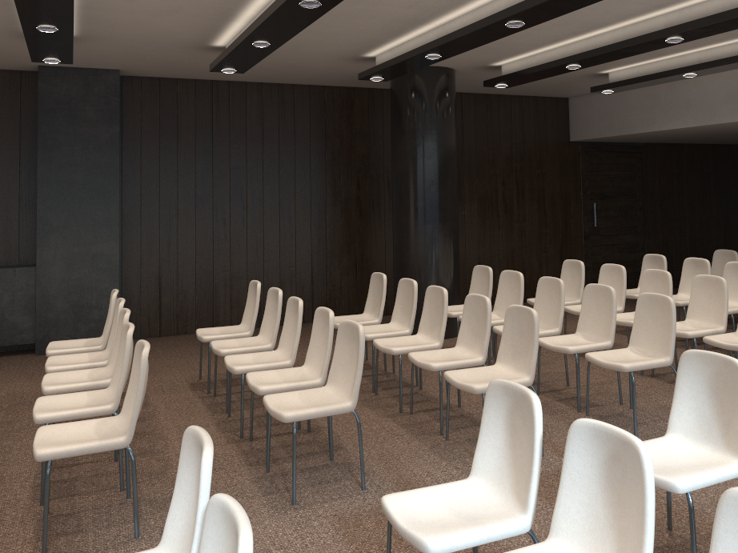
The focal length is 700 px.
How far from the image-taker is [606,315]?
5785mm

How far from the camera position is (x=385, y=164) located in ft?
31.7

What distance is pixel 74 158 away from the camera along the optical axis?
777cm

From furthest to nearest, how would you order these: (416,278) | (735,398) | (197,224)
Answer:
(197,224) > (416,278) > (735,398)

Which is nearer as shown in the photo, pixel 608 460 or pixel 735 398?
pixel 608 460

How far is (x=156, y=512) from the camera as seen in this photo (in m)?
4.02

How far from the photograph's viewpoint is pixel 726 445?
3297mm

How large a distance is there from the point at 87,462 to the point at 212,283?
4303 millimetres

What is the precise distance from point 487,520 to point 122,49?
5.82m

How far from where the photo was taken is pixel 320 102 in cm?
921

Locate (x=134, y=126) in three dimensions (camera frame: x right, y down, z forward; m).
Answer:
(-2.84, -1.80, 8.34)

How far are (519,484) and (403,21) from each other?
414 cm

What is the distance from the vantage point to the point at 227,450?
4.91m

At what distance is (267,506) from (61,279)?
16.1 ft

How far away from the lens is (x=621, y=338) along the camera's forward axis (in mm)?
8064

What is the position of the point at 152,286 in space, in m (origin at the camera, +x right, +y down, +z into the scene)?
(-2.60, 0.10, 8.64)

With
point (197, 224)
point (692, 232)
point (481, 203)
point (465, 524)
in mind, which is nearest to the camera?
point (465, 524)

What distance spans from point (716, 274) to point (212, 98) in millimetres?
6787

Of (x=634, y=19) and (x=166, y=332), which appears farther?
(x=166, y=332)

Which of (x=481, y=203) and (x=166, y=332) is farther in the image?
(x=481, y=203)

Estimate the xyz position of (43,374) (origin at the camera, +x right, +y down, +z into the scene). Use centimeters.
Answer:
(-313, 91, 707)

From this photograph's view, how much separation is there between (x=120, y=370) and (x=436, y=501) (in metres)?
2.47

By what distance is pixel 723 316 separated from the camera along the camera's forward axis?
611cm
